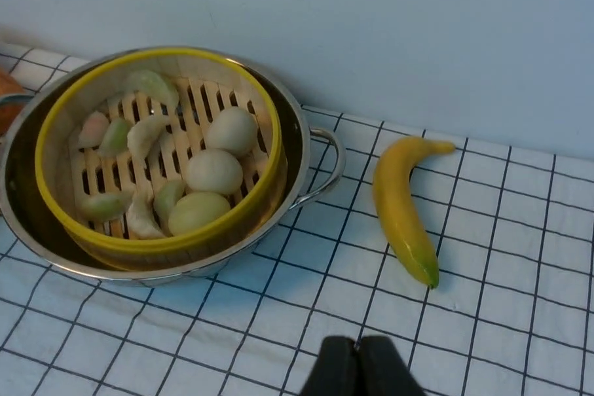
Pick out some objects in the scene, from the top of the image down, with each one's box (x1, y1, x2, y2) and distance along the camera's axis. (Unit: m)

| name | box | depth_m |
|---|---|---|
| yellow steamer basket | [35, 48, 288, 270] | 0.589 |
| dumpling | [124, 69, 179, 110] | 0.575 |
| white egg | [204, 107, 257, 158] | 0.531 |
| dumpling | [77, 111, 109, 149] | 0.559 |
| dumpling | [126, 115, 170, 168] | 0.539 |
| dumpling | [97, 117, 131, 158] | 0.550 |
| yellow banana | [373, 136, 455, 289] | 0.555 |
| white egg | [185, 149, 243, 195] | 0.508 |
| dumpling | [153, 179, 185, 232] | 0.507 |
| dumpling | [126, 189, 166, 240] | 0.492 |
| dumpling | [78, 191, 132, 223] | 0.514 |

